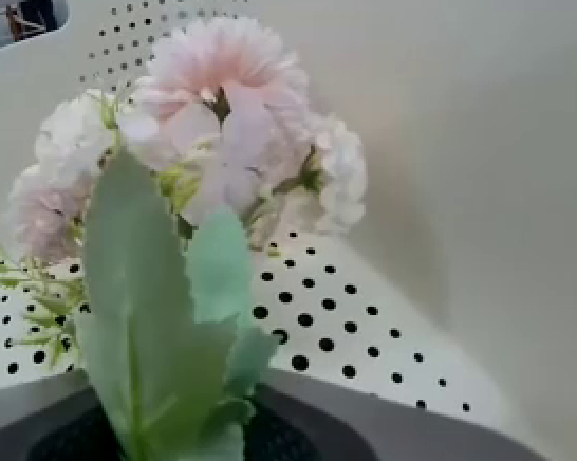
Q: Point to a broad leaf, then give the depth in millimetres.
A: x=149, y=347, 68 millimetres
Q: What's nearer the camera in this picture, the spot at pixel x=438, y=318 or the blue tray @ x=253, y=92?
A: This image doesn't seem to have a blue tray in it.
